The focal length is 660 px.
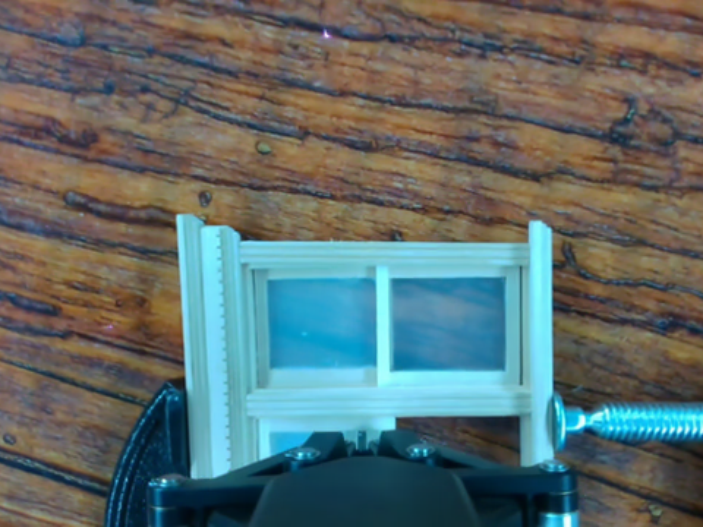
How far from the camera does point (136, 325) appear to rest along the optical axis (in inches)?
11.46

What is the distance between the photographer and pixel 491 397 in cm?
26.9

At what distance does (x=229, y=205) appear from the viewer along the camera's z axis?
0.284 meters

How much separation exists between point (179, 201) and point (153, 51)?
0.206ft

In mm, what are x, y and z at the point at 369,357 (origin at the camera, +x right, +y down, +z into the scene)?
(8, 40, 281)

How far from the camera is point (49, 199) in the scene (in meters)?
0.289

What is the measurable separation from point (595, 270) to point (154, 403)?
0.626 feet

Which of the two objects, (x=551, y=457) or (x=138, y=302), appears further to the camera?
(x=138, y=302)

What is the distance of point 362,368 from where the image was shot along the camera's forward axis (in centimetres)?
28.1

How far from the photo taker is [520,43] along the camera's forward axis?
27.0 cm

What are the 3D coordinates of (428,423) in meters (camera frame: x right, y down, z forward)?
(0.033, 0.070, 0.286)

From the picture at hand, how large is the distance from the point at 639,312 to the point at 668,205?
0.046 m

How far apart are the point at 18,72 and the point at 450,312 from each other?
20.9 centimetres

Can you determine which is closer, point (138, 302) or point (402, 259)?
point (402, 259)

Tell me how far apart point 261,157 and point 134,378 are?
0.367ft

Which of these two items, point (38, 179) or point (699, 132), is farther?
point (38, 179)

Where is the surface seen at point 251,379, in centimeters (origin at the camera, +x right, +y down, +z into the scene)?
(-4.2, 4.9, 27.8)

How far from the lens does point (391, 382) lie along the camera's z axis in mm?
277

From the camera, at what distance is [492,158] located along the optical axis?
0.902 ft

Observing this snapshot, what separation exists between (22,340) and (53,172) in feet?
0.247

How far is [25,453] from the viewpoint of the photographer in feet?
0.985
